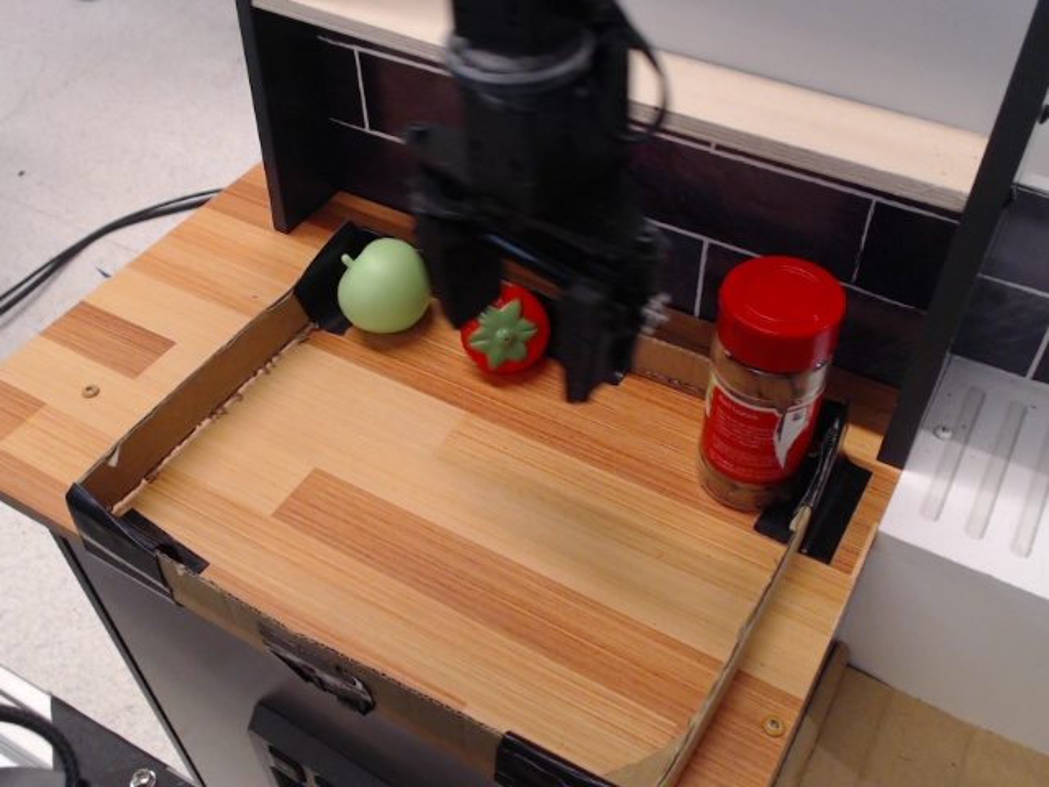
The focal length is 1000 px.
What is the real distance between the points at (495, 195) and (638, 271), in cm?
4.9
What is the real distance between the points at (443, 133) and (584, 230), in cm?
7.0
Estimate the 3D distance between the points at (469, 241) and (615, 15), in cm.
9.0
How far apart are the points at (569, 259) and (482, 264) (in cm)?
5.4
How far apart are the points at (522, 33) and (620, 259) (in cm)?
7.1
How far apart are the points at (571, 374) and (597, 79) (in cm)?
9.0
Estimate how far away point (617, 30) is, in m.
0.276
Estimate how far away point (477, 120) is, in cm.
28.1
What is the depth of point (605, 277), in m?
0.290
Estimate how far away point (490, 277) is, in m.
0.357
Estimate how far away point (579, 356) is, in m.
0.306
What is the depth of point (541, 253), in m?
0.306
